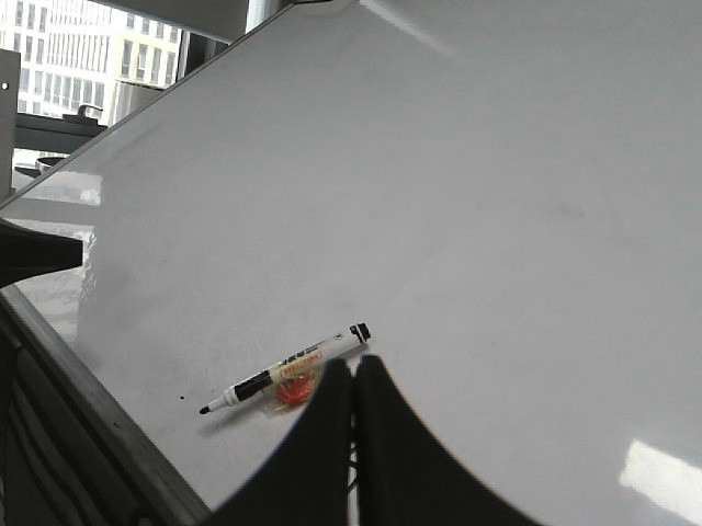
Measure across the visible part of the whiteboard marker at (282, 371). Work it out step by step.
Physical size ~ 14.6 cm
Opposite edges: (201, 412), (368, 329)
Size in pixels = sqrt((368 - 201)**2 + (412 - 329)**2) = 186 px
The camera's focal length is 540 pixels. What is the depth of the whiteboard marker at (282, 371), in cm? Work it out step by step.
Distance = focal length * physical size / size in pixels = 540 * 14.6 / 186 = 42.4 cm
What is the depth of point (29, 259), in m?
0.433
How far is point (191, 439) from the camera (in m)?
0.413
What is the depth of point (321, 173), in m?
0.614
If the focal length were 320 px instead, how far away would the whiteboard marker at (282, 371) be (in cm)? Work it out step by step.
Distance = focal length * physical size / size in pixels = 320 * 14.6 / 186 = 25.1 cm
